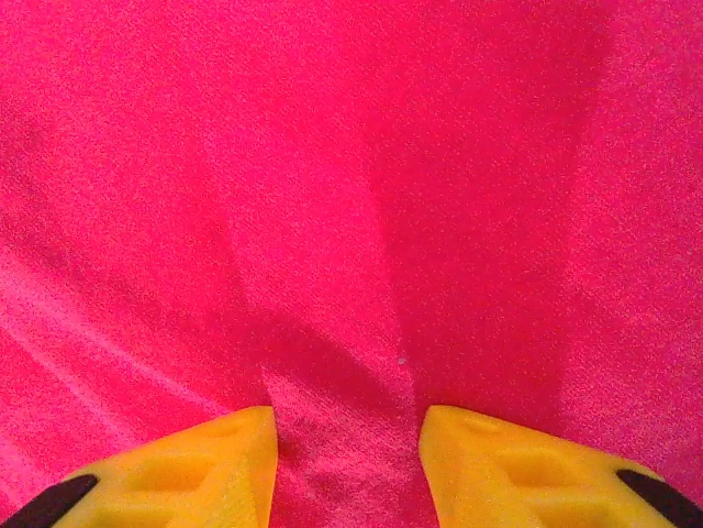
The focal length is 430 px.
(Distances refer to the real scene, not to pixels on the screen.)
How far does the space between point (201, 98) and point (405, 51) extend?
4.0cm

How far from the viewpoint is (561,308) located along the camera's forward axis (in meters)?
0.076

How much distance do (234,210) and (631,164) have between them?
0.232 feet

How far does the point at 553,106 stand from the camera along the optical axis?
7.0cm

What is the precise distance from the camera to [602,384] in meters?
0.077

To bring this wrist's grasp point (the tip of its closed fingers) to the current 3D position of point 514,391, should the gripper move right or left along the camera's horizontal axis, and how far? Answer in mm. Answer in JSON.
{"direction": "right", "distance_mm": 31}

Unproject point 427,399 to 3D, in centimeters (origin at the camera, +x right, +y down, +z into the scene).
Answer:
(1.6, 2.7, 8.7)

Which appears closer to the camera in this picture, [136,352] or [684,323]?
[684,323]

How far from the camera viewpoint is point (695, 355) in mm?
70

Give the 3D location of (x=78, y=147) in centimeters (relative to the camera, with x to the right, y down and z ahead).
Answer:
(-5.8, -2.6, 9.3)

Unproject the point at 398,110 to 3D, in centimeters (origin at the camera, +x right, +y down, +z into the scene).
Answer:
(0.9, -2.7, 7.4)

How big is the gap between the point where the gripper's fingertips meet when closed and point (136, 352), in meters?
0.052

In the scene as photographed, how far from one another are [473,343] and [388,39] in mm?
56

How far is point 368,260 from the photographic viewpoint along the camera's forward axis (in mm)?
82

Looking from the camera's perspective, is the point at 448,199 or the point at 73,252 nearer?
the point at 448,199

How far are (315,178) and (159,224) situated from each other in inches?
1.47

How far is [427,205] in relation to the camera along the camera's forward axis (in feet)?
0.253

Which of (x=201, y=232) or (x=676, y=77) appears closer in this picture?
(x=676, y=77)

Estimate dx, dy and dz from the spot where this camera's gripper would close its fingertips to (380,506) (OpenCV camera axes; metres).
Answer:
(0.006, 0.020, 0.004)

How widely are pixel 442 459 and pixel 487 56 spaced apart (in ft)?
0.242

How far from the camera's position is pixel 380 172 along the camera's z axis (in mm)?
77

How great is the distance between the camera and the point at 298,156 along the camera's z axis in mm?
81

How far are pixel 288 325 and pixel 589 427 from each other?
61 mm

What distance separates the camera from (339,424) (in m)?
0.091
